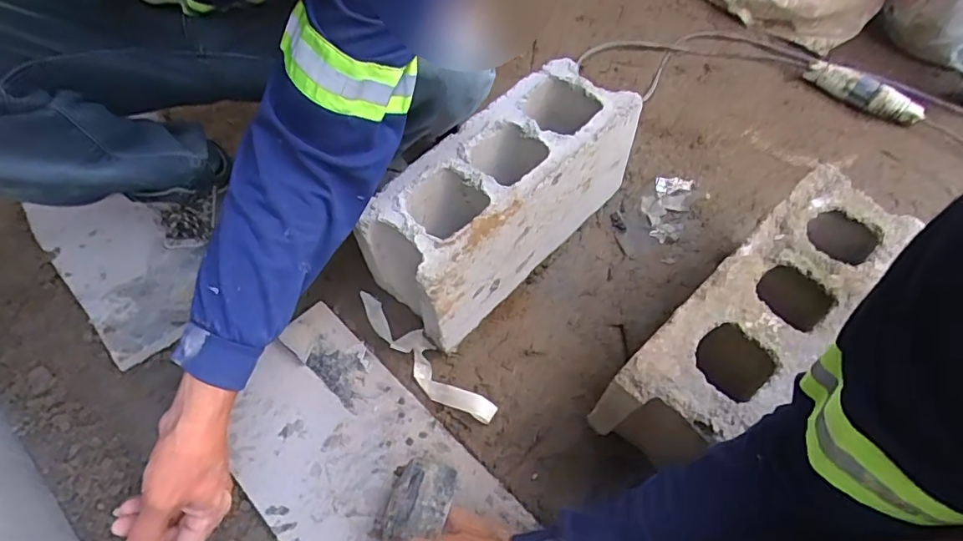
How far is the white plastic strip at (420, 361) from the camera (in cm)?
71.1
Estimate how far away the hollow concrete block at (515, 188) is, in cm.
73.4
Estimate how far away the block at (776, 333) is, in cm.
62.8
